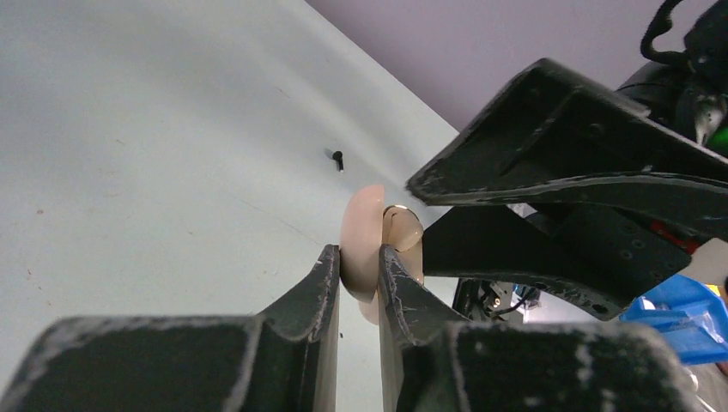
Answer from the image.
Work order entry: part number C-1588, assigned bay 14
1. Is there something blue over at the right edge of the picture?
Yes, there is something blue at the right edge.
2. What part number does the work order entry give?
Part number C-1588
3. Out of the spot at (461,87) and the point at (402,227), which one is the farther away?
The spot at (461,87).
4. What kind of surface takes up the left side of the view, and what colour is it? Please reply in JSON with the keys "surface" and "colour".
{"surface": "flat tabletop", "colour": "white"}
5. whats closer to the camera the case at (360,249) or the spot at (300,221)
Going with the case at (360,249).
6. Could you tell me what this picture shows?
Dark gripper fingers are at a smooth, rounded cream-coloured object above a pale table, with another black mechanical jaw reaching in from the right.
